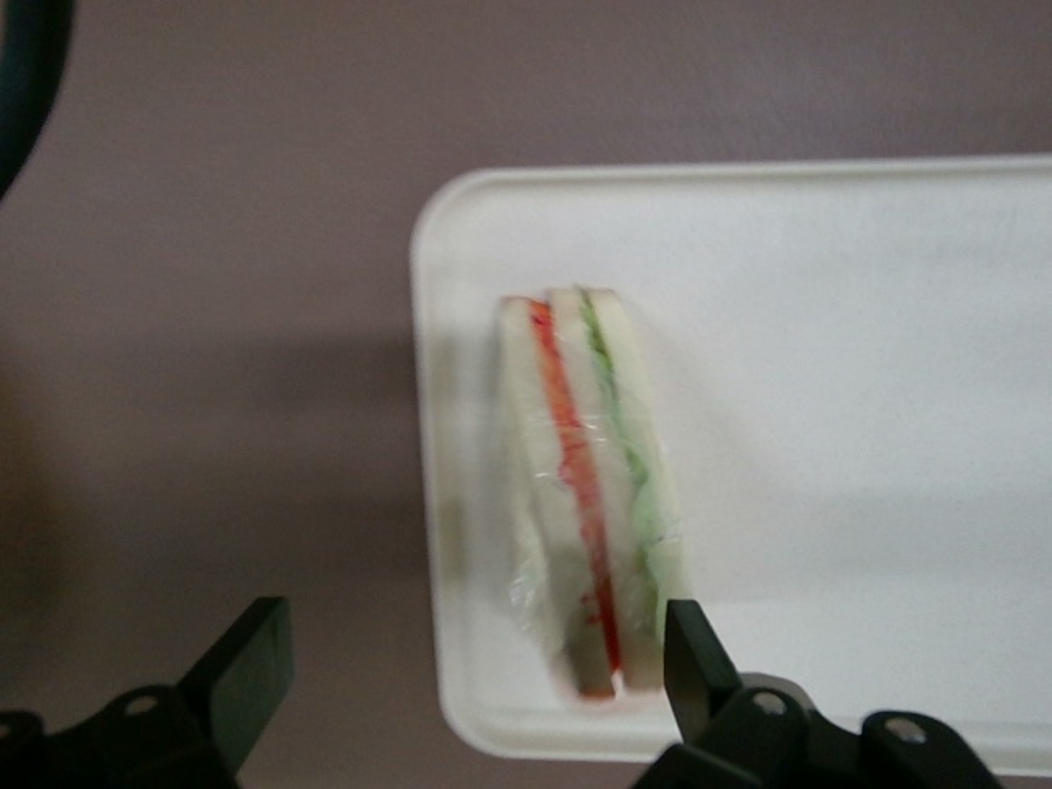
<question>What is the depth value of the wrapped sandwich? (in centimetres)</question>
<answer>About 16.7cm.</answer>
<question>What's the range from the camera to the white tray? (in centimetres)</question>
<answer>I'd say 26.0cm.</answer>
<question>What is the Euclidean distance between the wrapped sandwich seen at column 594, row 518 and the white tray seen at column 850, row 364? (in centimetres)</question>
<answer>Close to 15.4cm.</answer>
